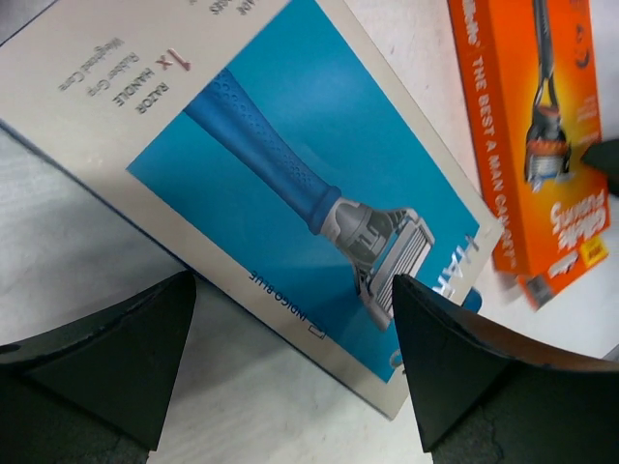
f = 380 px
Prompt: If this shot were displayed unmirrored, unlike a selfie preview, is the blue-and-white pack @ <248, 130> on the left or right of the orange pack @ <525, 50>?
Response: left

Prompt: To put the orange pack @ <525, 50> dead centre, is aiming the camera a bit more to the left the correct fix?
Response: no

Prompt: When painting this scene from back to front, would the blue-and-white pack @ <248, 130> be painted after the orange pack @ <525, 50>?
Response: yes

